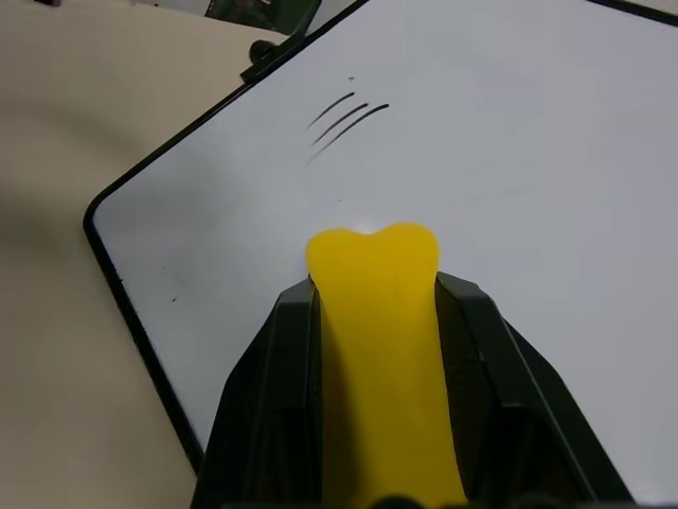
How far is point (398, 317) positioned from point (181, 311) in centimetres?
6.9

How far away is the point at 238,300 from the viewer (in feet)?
0.403

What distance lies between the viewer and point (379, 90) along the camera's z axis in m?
0.148

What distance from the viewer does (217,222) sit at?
0.140 metres

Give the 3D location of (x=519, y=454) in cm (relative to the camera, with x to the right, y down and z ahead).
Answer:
(2.9, 3.1, 6.4)

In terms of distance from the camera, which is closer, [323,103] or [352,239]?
[352,239]

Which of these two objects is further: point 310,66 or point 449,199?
point 310,66

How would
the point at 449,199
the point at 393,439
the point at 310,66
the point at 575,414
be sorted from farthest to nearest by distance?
the point at 310,66
the point at 449,199
the point at 393,439
the point at 575,414

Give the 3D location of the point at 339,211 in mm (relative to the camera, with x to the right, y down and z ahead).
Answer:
(2, -13, 129)

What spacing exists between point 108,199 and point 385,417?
0.441 feet

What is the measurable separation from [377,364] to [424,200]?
0.174 ft

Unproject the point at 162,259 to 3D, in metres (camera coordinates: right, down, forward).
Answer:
(-0.057, 0.002, 0.139)

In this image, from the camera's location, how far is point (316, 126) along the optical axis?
0.148m

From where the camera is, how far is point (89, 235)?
155 mm

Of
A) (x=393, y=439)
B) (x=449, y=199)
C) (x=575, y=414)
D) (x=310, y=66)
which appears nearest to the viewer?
(x=575, y=414)

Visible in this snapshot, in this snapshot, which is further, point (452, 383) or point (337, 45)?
point (337, 45)

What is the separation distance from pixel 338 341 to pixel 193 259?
2.57 inches

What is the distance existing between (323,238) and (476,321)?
0.144 ft

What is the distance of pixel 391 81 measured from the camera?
14.8cm

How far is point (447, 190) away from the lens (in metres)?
0.121

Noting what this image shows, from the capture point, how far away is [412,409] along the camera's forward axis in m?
0.087

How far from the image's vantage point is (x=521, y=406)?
6.1cm

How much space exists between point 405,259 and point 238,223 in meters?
0.062
